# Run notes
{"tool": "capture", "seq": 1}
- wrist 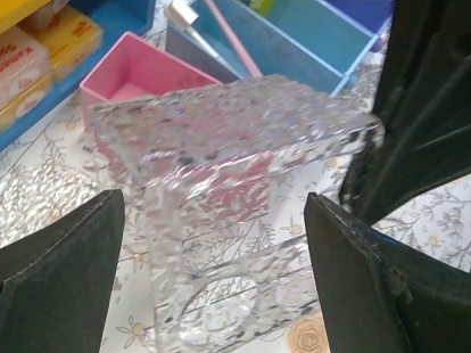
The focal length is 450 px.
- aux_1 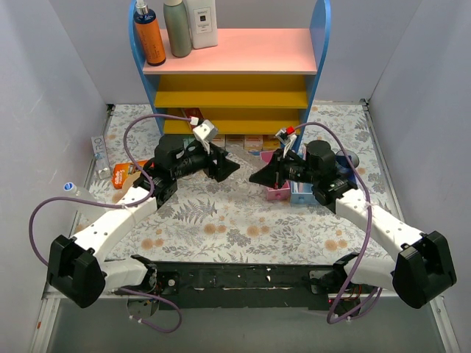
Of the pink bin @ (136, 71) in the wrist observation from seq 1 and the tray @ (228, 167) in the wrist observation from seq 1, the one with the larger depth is the pink bin.
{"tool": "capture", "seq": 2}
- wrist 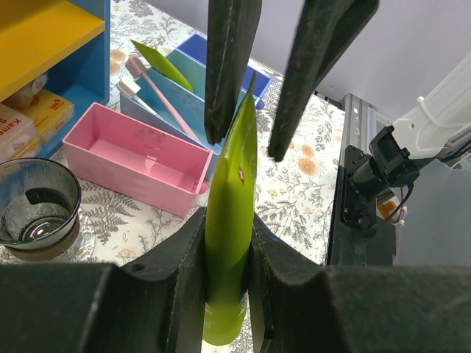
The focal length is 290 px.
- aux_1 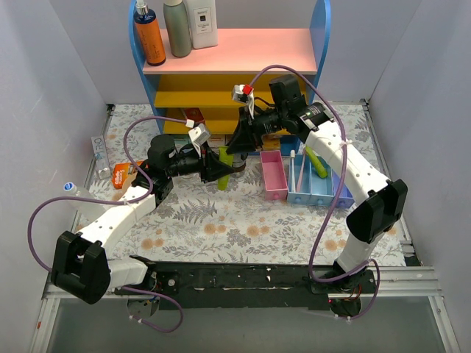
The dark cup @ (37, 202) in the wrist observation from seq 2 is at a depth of 30.3 cm.
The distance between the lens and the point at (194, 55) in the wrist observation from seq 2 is 55.6 cm.
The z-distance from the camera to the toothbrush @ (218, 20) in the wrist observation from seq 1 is 43.3 cm.
